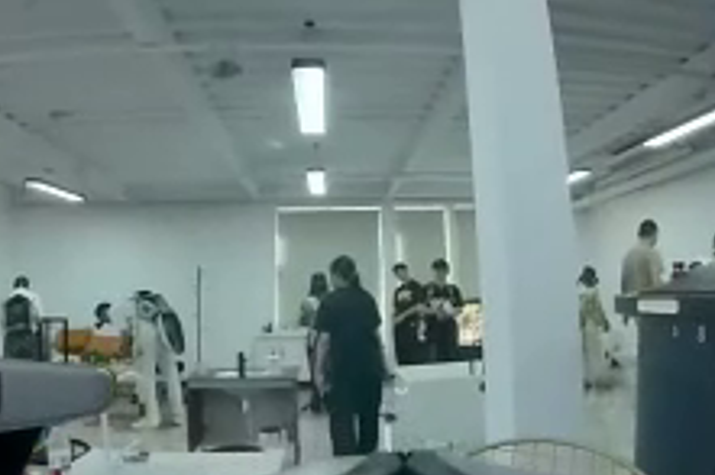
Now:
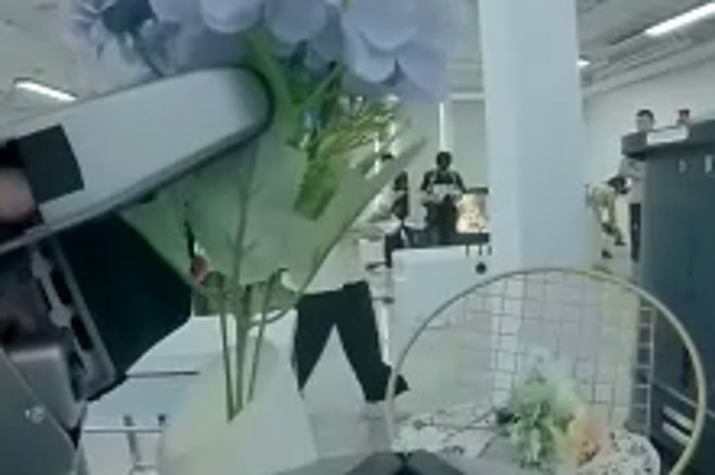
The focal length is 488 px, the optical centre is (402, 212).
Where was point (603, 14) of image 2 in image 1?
[601, 128]
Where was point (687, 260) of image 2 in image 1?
[681, 430]
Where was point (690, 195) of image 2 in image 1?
[683, 363]
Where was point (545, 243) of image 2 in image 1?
[538, 398]
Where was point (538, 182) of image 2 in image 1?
[530, 335]
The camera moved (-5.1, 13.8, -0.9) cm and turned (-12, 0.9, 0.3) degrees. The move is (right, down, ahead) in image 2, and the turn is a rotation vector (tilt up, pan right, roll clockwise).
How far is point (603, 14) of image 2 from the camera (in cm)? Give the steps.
Match in image 1: (601, 128)
Lens distortion: too large to triangulate
Depth by eye ≈ 442.8 cm
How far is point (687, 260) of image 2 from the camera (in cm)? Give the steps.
Match in image 1: (681, 430)
Lens distortion: too large to triangulate
Depth by eye ≈ 88.7 cm
